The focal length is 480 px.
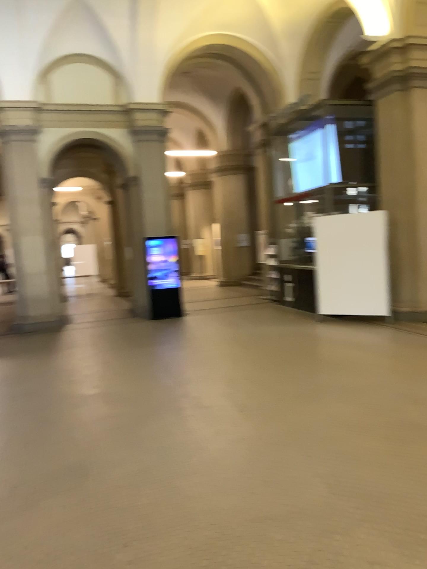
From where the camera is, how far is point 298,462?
3.32 meters

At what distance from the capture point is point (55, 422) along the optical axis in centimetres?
441

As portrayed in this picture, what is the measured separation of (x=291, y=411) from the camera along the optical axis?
168 inches

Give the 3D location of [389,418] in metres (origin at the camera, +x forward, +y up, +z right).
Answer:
(4.00, -1.17, 1.48)

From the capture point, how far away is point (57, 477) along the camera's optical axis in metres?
3.37

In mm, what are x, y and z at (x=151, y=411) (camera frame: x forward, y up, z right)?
(4527, -1264, -583)

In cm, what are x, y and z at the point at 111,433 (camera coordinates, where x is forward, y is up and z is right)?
(408, -133, -87)

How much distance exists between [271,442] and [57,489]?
157cm

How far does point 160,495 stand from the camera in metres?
3.01

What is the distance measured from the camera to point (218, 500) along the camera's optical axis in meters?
2.91

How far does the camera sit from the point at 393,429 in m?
3.78

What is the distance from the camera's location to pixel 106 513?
2865 millimetres

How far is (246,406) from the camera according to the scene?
14.6ft

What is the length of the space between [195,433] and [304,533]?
5.07 feet
